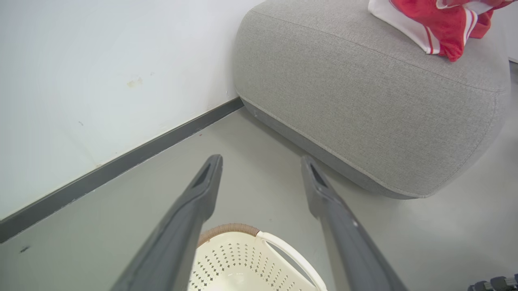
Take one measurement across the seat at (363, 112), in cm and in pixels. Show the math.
Actual size ≈ 31.8 cm
Edge pixels: (351, 179), (380, 20)
Size in the image = √((380 - 351)² + (179 - 20)²) = 162 px
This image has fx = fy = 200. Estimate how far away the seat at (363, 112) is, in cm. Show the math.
Distance = focal length × actual size / size in the image = 200 × 31.8 / 162 = 39.3 cm
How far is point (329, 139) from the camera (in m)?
0.424
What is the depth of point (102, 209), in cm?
44.7
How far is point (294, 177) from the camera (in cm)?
53.4
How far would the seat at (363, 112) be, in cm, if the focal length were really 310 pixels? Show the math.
Distance = focal length × actual size / size in the image = 310 × 31.8 / 162 = 60.9 cm
